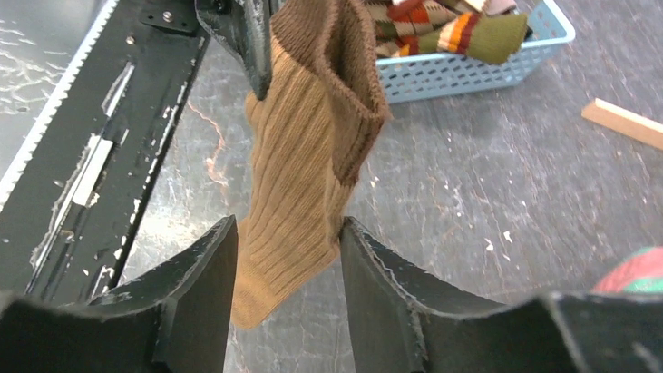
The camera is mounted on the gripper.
* **the brown sock at x=317, y=119 lateral displacement relative to the gripper (mm; use signs: + is left):** -10
* **the brown sock at x=317, y=119 along-axis offset from the fingertips (mm):** 17
